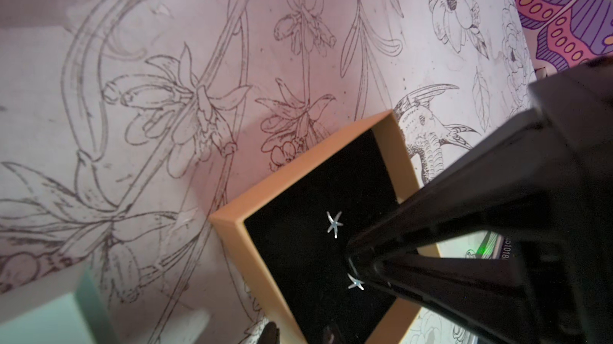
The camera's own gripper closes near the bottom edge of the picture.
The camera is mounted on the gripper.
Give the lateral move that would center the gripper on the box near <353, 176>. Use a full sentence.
The arm's lateral step to align the jaws with the box near <353, 176> is 2.6 cm right.
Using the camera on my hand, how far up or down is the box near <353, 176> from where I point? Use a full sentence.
The gripper's vertical error to the box near <353, 176>, expressed in its own frame, is 3.7 cm up.
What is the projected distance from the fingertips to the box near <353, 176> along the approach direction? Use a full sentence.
Along where the gripper points, the separation between its tips and the box near <353, 176> is 5.5 cm.
